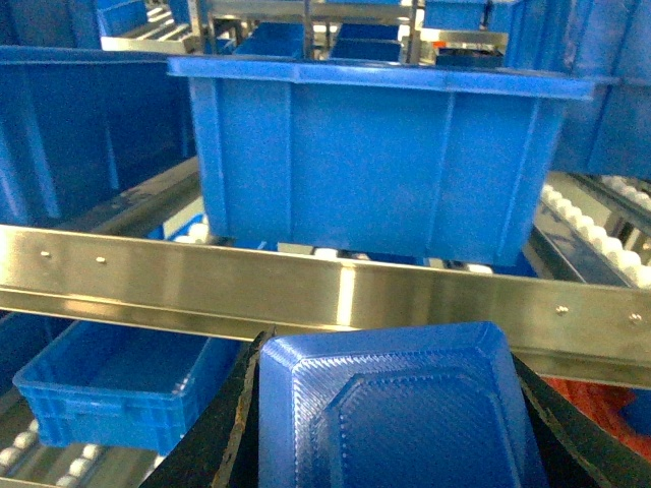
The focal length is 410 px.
Q1. width of the blue bin at (x=373, y=158)?
A1. The blue bin at (x=373, y=158): about 16.4 centimetres.

Q2. Need the blue bin at (x=373, y=158)'s length.
A2. I'd say 30.5 centimetres.

Q3. Tell me the distance from the viewpoint to the blue bin at (x=373, y=158).
A3. Somewhere near 35.8 centimetres.

